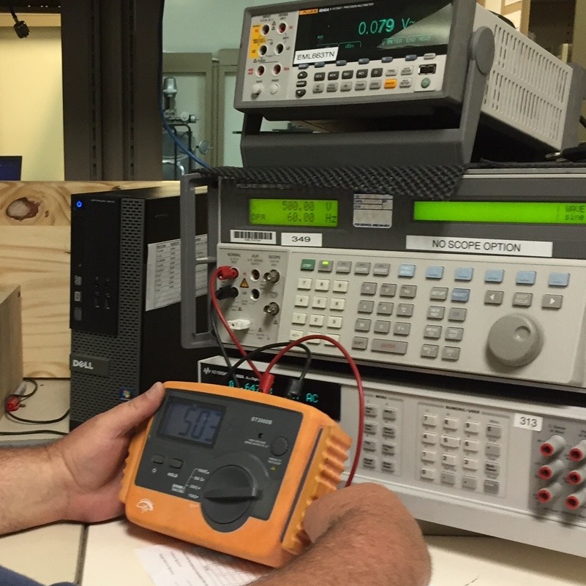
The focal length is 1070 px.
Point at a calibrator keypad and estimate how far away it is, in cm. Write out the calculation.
Position in the image: (411, 304)
Edges: (293, 309), (562, 296)
Size in the image = √((562 - 293)² + (309 - 296)²) = 269 px
Actual size ≈ 26.1 cm
Depth = focal length × actual size / size in the image = 1070 × 26.1 / 269 = 103.8 cm
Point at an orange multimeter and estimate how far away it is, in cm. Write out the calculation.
Position in the image: (232, 470)
Edges: (126, 470), (344, 468)
Size in the image = √((344 - 126)² + (470 - 468)²) = 218 px
Actual size ≈ 19.6 cm
Depth = focal length × actual size / size in the image = 1070 × 19.6 / 218 = 96.2 cm
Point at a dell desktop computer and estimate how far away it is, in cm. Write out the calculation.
Position in the image: (126, 297)
Edges: (116, 403), (136, 191)
Size in the image = √((136 - 116)² + (403 - 191)²) = 213 px
Actual size ≈ 25.0 cm
Depth = focal length × actual size / size in the image = 1070 × 25.0 / 213 = 125.6 cm
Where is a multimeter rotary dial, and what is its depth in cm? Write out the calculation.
Position in the image: (230, 495)
Edges: (208, 523), (249, 468)
Size in the image = √((249 - 208)² + (523 - 468)²) = 69 px
Actual size ≈ 6.1 cm
Depth = focal length × actual size / size in the image = 1070 × 6.1 / 69 = 94.6 cm
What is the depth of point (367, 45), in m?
1.047
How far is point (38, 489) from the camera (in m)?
1.039
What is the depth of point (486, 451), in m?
0.991
